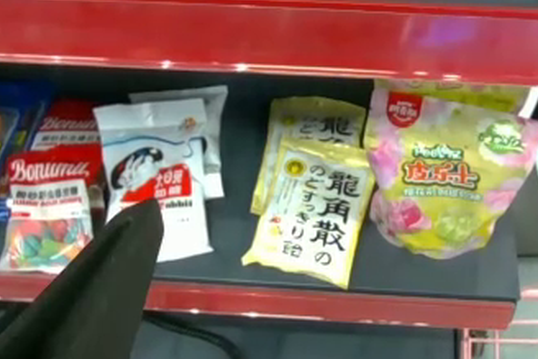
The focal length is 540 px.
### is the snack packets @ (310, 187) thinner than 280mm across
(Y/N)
Y

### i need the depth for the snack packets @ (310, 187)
Roughly 68.0cm from the viewpoint.

